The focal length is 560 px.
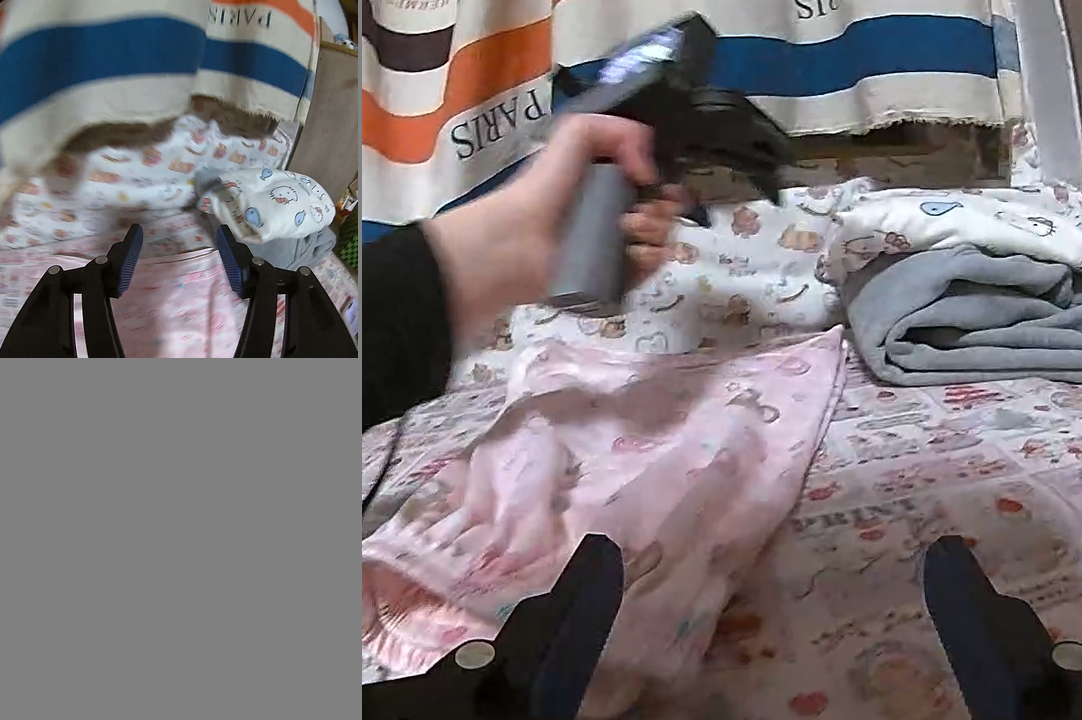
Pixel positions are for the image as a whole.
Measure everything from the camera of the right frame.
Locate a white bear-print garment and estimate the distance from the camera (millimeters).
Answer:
(748, 275), 582 millimeters

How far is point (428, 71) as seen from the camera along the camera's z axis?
0.517m

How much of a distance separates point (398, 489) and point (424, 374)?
141mm

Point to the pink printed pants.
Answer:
[628, 485]

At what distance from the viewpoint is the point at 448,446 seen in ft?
1.208

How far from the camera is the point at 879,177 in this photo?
2.165 ft

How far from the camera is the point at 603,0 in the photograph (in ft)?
1.476

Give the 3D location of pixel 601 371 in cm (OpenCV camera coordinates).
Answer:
(-9.4, 0.9, 43.0)

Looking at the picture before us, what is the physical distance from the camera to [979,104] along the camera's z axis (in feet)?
1.607

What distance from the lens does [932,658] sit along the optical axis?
140 millimetres

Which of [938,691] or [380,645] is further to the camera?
[380,645]

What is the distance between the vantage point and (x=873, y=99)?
506mm

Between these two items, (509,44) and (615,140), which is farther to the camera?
(509,44)

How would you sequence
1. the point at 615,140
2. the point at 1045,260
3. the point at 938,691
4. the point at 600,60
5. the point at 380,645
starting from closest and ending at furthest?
the point at 938,691, the point at 380,645, the point at 615,140, the point at 1045,260, the point at 600,60

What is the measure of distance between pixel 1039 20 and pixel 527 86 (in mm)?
613

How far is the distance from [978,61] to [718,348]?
0.415 meters

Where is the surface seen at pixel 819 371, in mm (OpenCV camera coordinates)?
(65, 7, 371)

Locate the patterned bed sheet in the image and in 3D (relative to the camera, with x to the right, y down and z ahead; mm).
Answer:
(1049, 512), at (129, 60, 189)

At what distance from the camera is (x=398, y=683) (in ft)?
0.217

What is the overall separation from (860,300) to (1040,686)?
39.4 cm
